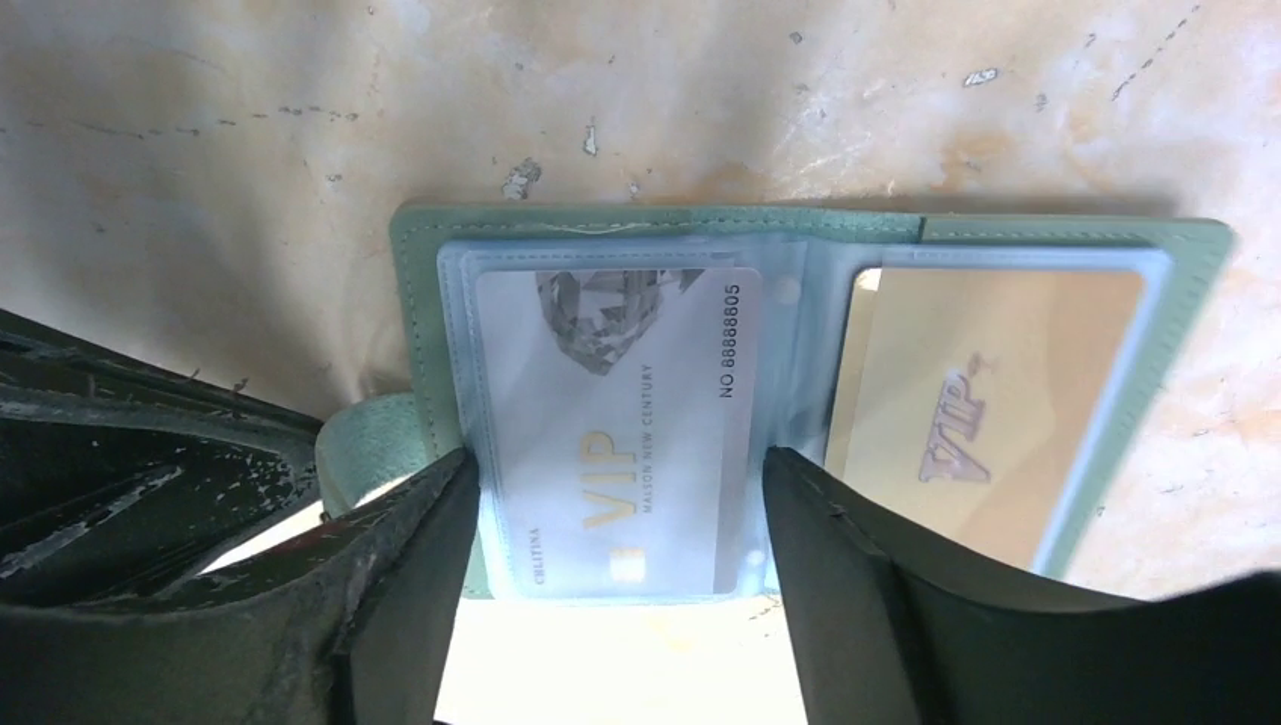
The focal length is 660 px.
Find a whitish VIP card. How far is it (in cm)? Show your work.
Position in the image: (615, 346)
Opposite edges: (484, 434), (749, 431)
Apparent span = √((749 - 484)² + (434 - 431)²) = 265 px
Physical span ≈ 5.7 cm
Depth = focal length × physical span / apparent span = 660 × 5.7 / 265 = 14.2 cm
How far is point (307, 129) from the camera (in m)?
0.12
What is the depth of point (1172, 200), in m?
0.13
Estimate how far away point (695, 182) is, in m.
0.12
